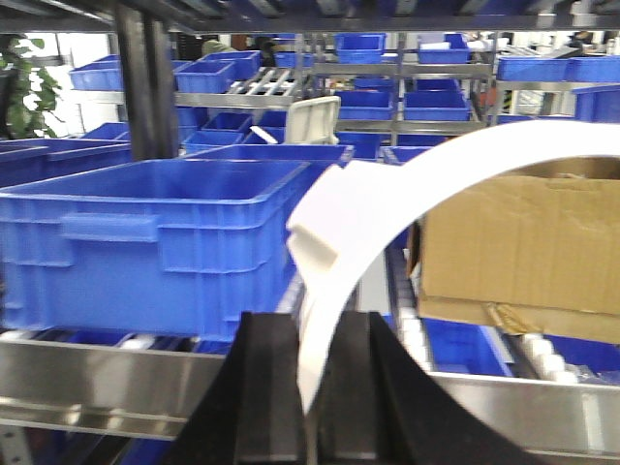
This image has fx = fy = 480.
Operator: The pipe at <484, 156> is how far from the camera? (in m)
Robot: The depth is 0.102 m.
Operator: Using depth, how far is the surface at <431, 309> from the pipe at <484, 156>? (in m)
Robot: 0.548 m
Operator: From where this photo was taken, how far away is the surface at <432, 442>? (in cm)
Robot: It's 6.9 cm away.
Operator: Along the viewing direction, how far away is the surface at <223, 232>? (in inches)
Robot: The surface at <223, 232> sits about 20.8 in away.
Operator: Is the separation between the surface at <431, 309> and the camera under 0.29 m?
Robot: no
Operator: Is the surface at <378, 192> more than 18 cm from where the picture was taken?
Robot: no
